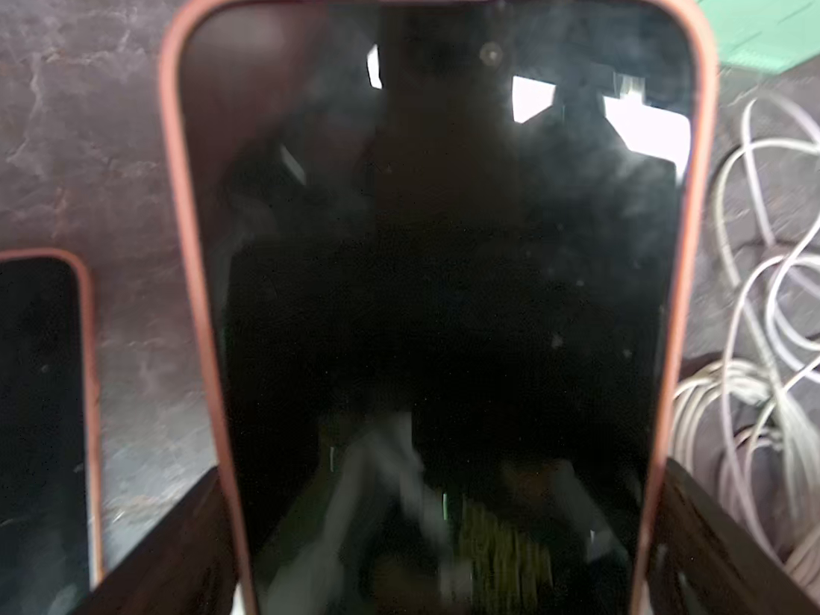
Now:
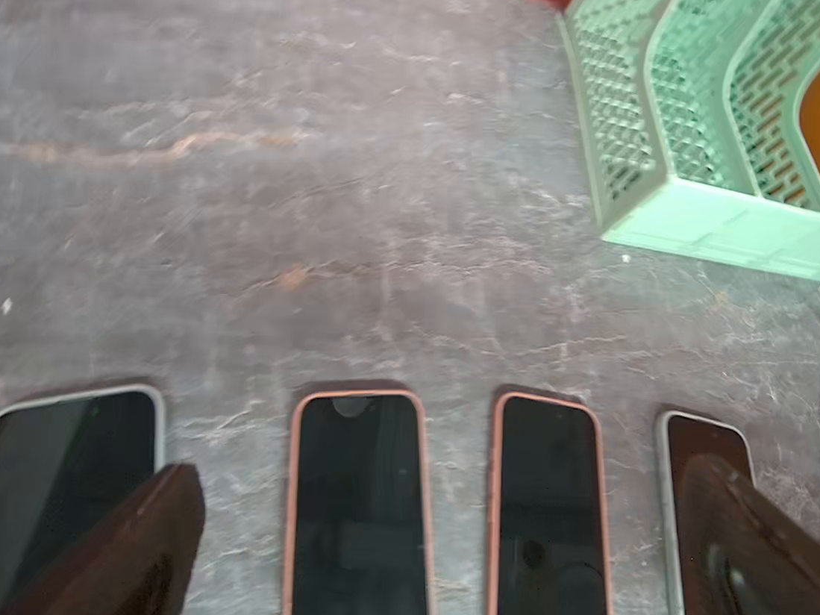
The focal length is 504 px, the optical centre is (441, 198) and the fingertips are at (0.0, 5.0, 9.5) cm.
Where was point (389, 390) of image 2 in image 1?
[39, 249]
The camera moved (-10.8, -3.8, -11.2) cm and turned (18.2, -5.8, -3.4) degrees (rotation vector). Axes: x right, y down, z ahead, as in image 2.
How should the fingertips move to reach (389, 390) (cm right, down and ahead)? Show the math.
Match in image 1: (39, 249)
Lens distortion: small
With the camera's turn undone = (39, 249) rotated by (-18.2, 5.8, 3.4) degrees = (83, 388)
Parallax in x = 83 - 389 = -306 px
Pixels from centre = 83 - 441 = -358 px
Depth = (focal length * move right - pixels from centre * move ahead) / parallax = (504 * (-10.8) - (-358) * (-11.2)) / (-306) = (-5443.2 - 4009.6) / (-306) = -9452.8 / (-306) = 30.9 cm
Right of the camera ~ -3.2 cm
Down from the camera ~ 11.0 cm
Offset = (right, down, depth) - fingertips = (-3.2, 11.0, 30.9) - (0.0, 5.0, 9.5) = (-3.2, 6.0, 21.4) cm
Would the fingertips close on that exact spot? no
